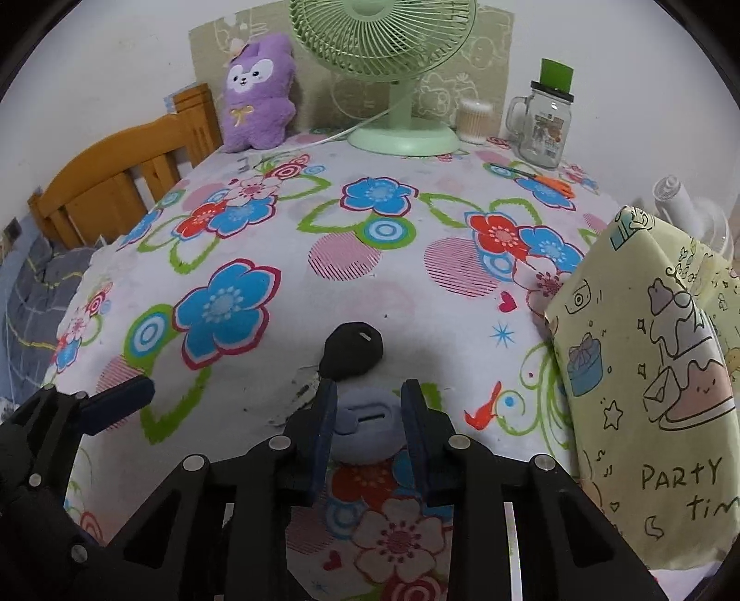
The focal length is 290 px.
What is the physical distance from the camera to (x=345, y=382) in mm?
144

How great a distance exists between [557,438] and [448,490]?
97 millimetres

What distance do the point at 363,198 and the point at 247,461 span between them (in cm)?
24.7

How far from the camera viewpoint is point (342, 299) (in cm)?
17.9

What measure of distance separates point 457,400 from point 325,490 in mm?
78

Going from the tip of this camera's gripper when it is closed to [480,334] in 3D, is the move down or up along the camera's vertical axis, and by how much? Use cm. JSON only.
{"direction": "up", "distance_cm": 2.6}

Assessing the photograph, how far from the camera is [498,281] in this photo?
0.187m

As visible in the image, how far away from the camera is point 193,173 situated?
0.354m

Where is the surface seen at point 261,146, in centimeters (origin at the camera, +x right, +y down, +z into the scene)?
(-17.1, -27.2, 37.6)

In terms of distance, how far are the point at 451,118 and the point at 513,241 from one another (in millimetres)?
363

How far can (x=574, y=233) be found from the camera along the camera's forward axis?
231 millimetres

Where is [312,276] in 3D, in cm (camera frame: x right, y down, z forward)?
(-3.8, -2.7, 19.3)

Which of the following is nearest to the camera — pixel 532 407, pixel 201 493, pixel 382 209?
pixel 201 493

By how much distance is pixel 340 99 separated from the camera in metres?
0.405

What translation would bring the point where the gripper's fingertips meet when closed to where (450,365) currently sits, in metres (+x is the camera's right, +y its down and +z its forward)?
(0.044, -0.010, 0.020)

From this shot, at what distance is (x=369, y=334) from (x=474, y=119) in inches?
16.58

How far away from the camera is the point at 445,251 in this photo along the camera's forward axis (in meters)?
0.207

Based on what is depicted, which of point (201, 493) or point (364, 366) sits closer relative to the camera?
point (201, 493)

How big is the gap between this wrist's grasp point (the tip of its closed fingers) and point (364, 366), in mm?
20

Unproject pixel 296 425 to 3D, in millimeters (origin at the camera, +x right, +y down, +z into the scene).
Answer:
(-24, 37, 89)

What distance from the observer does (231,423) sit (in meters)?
0.130

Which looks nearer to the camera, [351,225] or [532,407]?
[532,407]

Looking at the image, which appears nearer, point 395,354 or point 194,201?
point 395,354

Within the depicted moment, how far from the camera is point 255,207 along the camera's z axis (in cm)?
25.9

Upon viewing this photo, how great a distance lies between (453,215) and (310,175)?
6.78 inches

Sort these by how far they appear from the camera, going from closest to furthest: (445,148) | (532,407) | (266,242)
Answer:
(532,407)
(266,242)
(445,148)

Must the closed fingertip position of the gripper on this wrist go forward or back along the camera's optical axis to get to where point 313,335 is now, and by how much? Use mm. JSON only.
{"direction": "forward", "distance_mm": 34}
